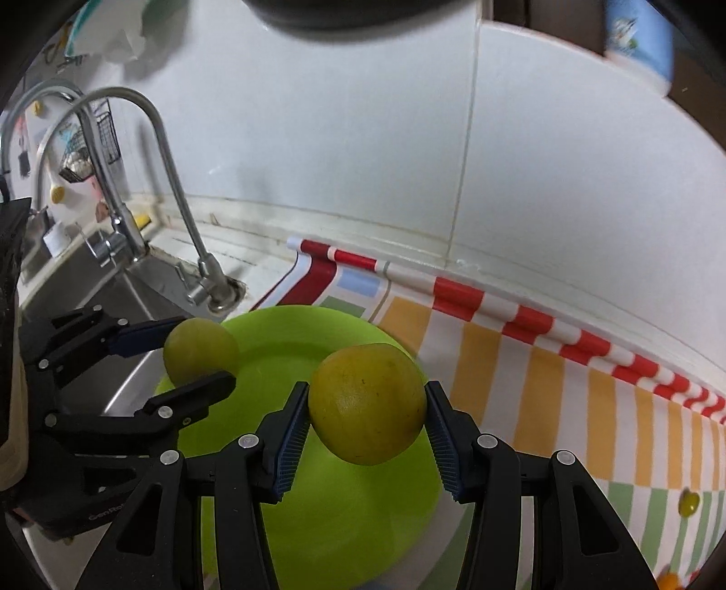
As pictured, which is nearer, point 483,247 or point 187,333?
point 187,333

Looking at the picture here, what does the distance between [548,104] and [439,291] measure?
0.18 metres

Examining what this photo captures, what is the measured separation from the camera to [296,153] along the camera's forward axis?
0.23 meters

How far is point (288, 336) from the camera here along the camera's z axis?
222 millimetres

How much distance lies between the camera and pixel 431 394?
0.332 feet

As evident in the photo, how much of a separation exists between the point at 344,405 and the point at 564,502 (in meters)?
0.07

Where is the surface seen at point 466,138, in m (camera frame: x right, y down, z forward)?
(0.070, -0.122, 0.160)

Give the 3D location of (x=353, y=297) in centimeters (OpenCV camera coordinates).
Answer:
(-1.3, -1.4, 27.1)

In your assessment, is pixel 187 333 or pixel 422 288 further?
pixel 422 288

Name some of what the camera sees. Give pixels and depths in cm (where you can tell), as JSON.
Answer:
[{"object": "small green fruit", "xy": [689, 502]}, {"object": "yellower round fruit", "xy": [368, 404], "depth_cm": 8.9}]

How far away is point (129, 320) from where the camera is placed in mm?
281

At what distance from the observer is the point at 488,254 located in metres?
0.22

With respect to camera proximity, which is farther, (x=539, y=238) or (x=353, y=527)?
(x=539, y=238)

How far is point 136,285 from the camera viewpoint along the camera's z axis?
1.075ft

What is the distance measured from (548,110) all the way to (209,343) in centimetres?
25.4

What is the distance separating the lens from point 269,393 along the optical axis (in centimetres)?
19.6

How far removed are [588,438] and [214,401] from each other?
274 mm

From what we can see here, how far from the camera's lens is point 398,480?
0.15 m
